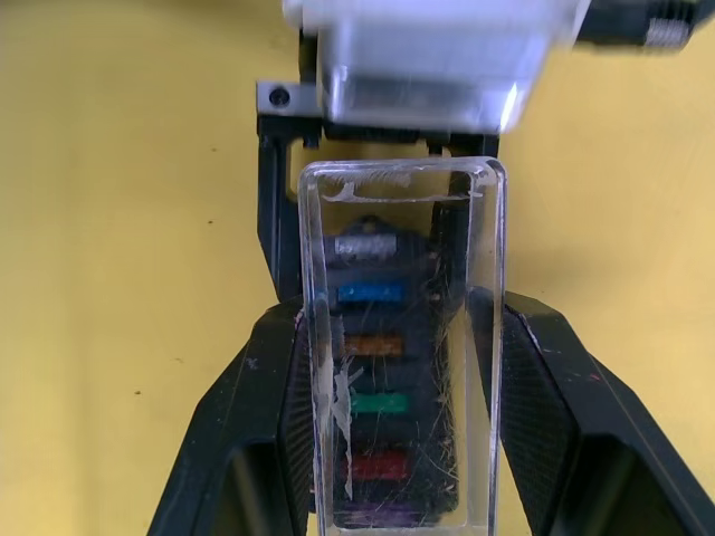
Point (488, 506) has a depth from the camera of 9cm.
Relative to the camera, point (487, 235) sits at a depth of 9cm.
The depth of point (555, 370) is 6cm.
